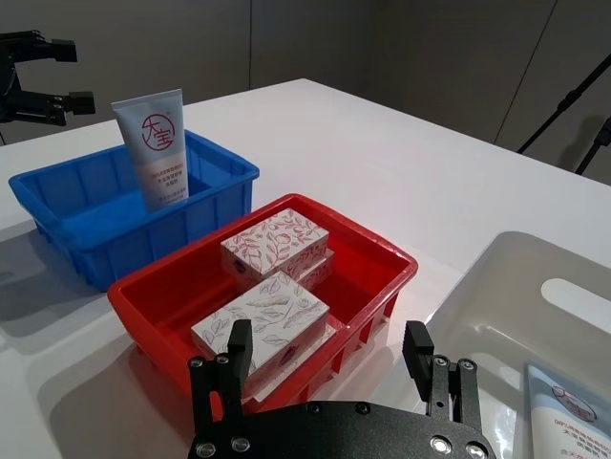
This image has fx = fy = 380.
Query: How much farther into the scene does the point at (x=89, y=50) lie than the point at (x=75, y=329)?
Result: About 80.9 centimeters.
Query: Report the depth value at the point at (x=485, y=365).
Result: About 39.7 centimeters.
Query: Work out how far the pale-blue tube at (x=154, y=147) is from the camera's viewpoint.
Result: About 37.9 centimeters.
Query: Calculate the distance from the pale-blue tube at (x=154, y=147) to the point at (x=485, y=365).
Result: About 41.4 centimeters.
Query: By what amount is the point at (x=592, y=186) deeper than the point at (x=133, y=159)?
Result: About 33.2 centimeters.
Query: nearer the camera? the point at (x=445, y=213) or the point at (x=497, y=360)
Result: The point at (x=497, y=360).
